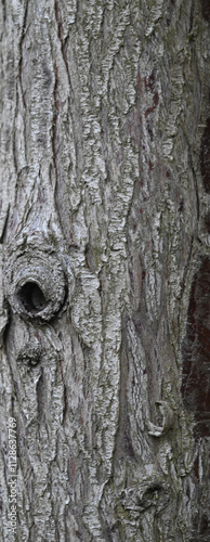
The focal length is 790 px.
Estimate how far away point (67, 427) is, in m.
0.836
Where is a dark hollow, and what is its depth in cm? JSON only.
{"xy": [33, 297], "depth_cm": 85.7}
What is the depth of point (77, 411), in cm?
83.6
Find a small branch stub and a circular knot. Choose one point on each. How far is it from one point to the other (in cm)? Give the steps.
Small branch stub: at (165, 421), depth ≈ 83.5 cm
Circular knot: at (35, 283), depth ≈ 82.9 cm
Difference across the image ≈ 20.1 cm
Depth difference = 83.5 - 82.9 = 0.6 cm
Total distance = sqrt(difference across the image^2 + depth difference^2) = sqrt(20.1^2 + 0.6^2) = 20.1 cm
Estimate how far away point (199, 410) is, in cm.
85.5
